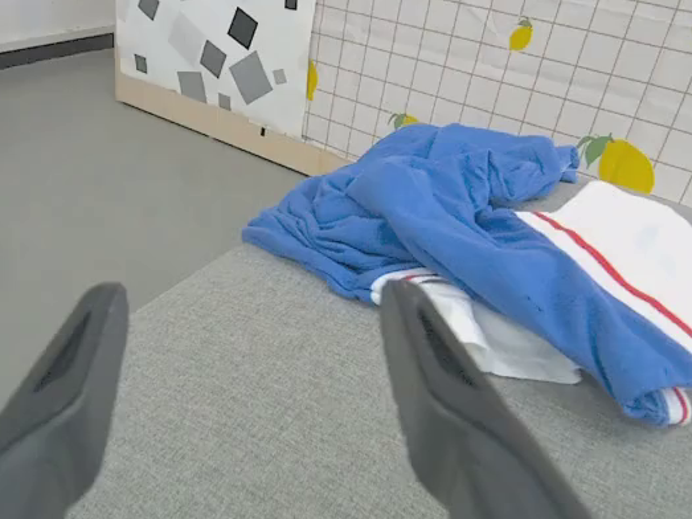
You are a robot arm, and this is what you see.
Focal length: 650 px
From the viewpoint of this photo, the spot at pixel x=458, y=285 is 340mm away.
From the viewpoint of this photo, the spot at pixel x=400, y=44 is 1136mm away.
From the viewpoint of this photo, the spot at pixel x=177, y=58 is 1390mm away.
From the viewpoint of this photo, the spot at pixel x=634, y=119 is 1012mm away.
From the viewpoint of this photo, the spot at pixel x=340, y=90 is 1226mm away.
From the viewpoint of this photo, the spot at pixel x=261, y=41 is 1266mm away.
